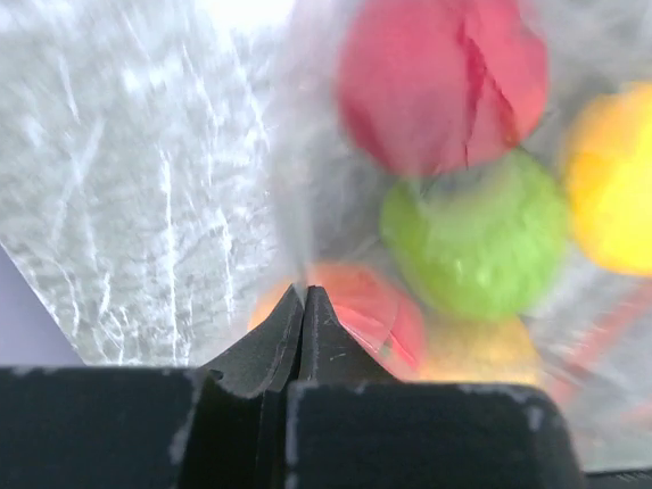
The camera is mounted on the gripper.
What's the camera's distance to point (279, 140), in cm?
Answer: 23.5 cm.
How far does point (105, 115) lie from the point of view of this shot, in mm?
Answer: 236 mm.
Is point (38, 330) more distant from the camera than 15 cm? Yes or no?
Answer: Yes.
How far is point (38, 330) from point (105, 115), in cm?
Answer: 18.0 cm.
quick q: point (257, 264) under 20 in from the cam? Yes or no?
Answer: Yes.
